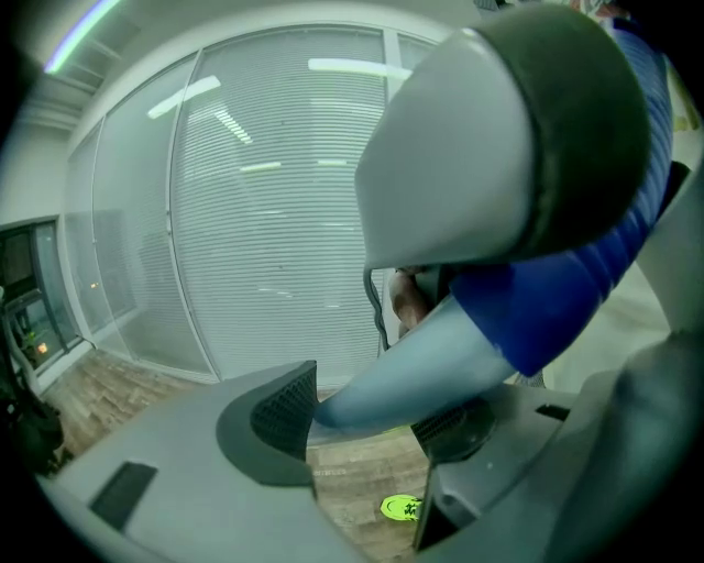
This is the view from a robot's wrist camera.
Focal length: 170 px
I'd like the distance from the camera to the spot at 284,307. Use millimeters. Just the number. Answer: 877
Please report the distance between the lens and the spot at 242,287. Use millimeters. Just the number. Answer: 812
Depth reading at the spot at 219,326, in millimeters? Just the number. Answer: 859
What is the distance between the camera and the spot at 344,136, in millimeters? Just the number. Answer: 658
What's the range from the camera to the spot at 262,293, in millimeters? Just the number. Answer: 836
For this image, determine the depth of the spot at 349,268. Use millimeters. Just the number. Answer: 862
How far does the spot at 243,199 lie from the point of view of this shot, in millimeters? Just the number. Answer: 683
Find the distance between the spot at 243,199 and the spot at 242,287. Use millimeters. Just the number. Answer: 466
